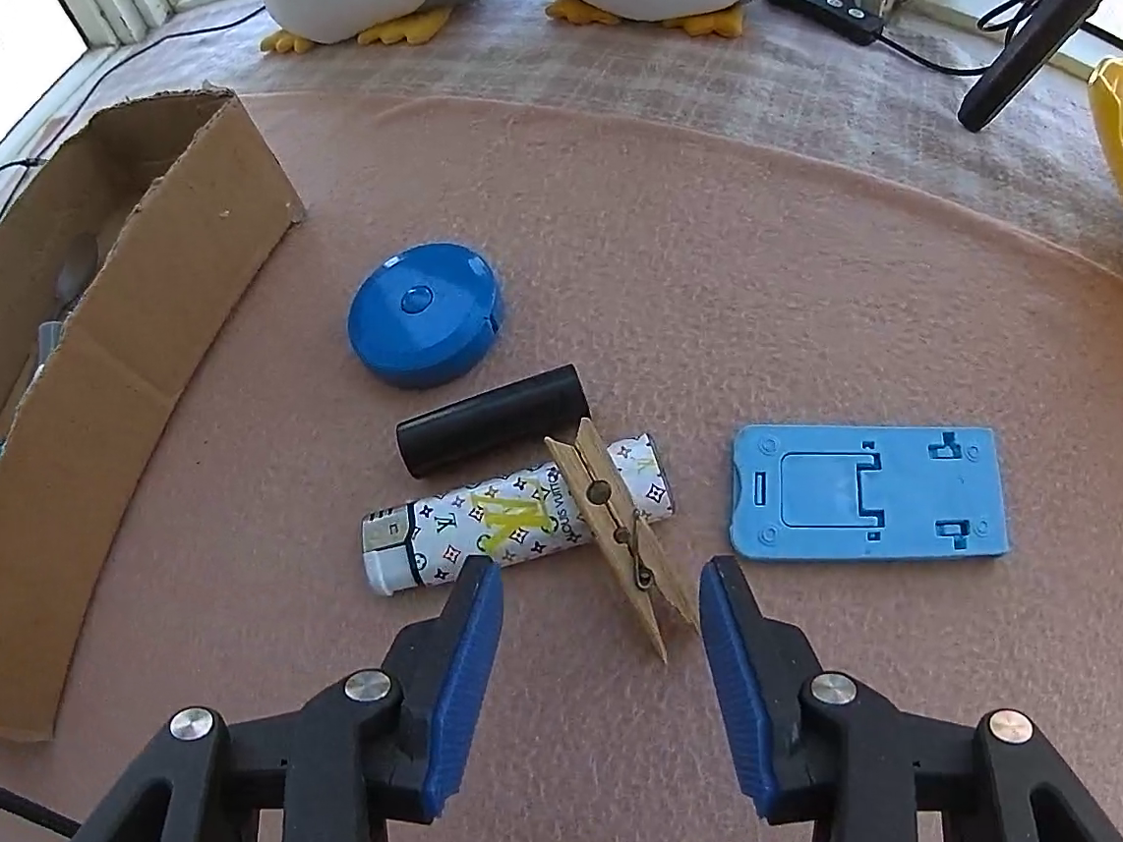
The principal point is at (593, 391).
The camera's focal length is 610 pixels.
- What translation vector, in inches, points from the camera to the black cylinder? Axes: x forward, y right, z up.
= (6.3, -0.7, 0.1)
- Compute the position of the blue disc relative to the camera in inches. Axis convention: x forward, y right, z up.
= (7.0, -2.0, 1.2)
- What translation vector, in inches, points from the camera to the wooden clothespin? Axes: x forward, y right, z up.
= (5.3, 0.3, -1.2)
